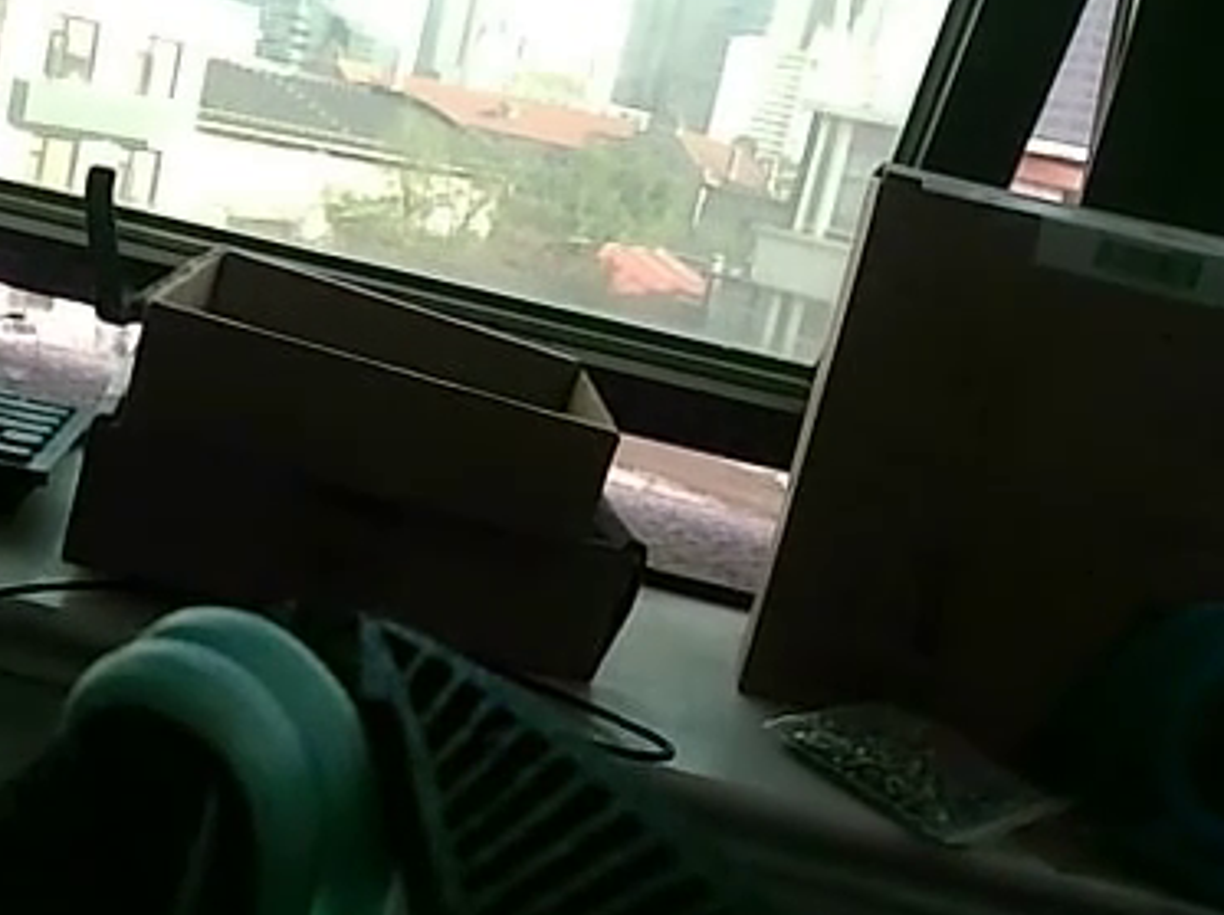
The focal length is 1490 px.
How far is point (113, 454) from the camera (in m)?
0.49
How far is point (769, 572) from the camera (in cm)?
55.7
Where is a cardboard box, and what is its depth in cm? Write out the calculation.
Position in the image: (1091, 421)
Edges: (1051, 704), (1172, 231)
Span in the image = √((1172 − 1051)² + (704 − 231)²) = 488 px
True span ≈ 17.5 cm
Depth = focal length × true span ÷ span in the image = 1490 × 17.5 ÷ 488 = 53.4 cm
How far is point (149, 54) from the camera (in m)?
0.95
